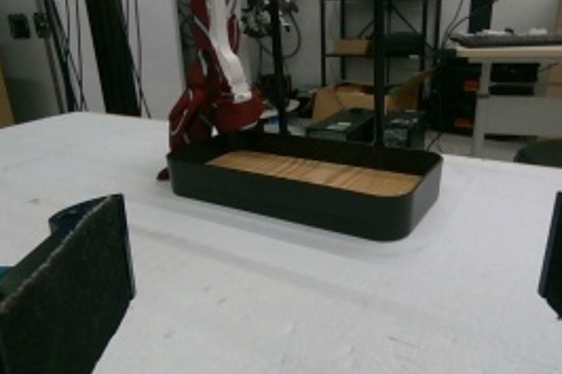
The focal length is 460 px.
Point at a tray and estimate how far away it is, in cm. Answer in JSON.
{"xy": [239, 176], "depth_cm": 32.0}
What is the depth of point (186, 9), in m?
2.800
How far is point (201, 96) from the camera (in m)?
0.373
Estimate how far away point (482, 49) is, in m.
1.285
